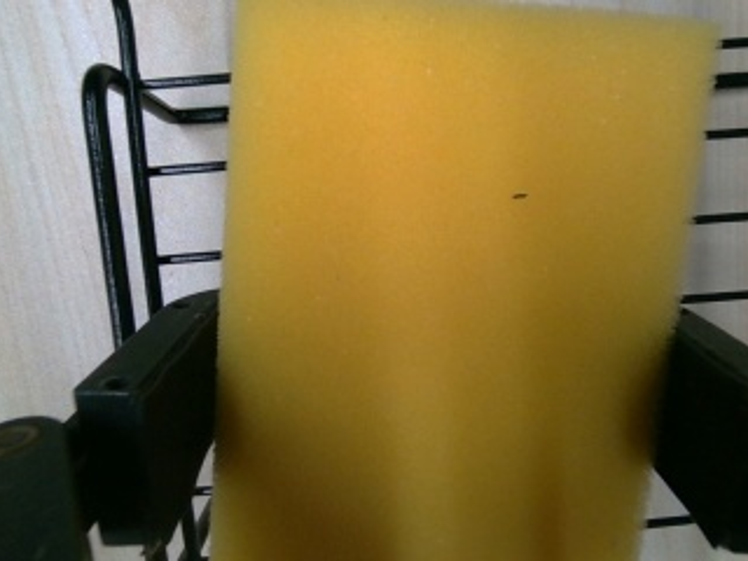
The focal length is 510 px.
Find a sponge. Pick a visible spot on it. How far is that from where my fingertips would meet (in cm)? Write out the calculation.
Where the fingertips would meet: pixel (408, 309), depth ~ 11.2 cm
Sponge: pixel (459, 269), depth ~ 6.2 cm
Ahead = object depth - fingertip depth = 6.2 - 11.2 = -5.0 cm
Right of the fingertips ~ 0.2 cm
Down from the fingertips ~ -0.8 cm
Total distance = sqrt(ahead**2 + right**2 + down**2) = sqrt((-5.0)**2 + 0.2**2 + (-0.8)**2) = 5.1 cm
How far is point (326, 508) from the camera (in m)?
0.069
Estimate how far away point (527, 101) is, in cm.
6.0
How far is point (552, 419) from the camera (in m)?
0.067
